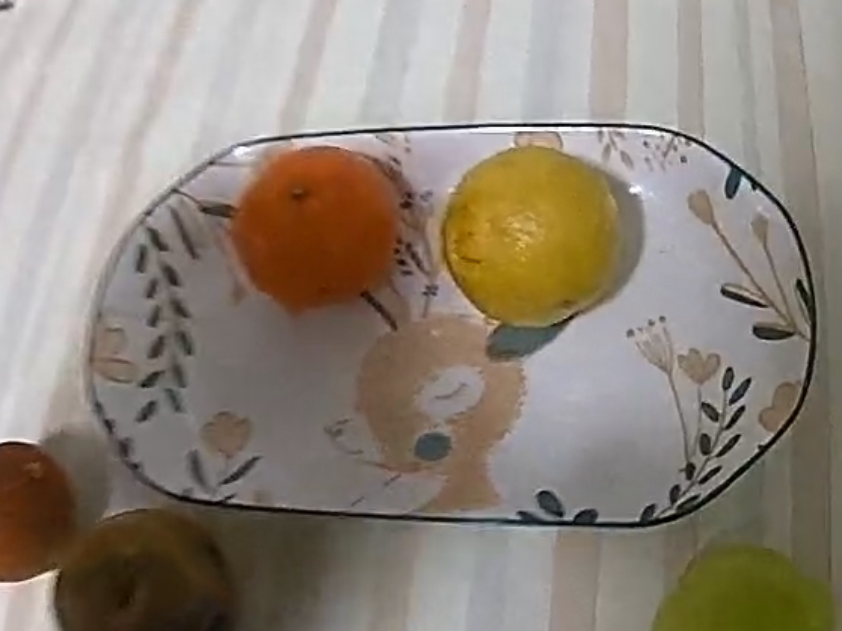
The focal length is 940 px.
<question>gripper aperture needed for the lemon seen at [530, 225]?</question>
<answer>I'd say 5.9 cm.</answer>
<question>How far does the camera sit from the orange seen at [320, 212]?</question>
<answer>It's 32.5 cm away.</answer>
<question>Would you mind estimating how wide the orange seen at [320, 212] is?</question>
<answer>Best guess: 6.1 cm.</answer>
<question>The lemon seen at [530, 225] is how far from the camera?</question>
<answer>Maybe 30.1 cm.</answer>
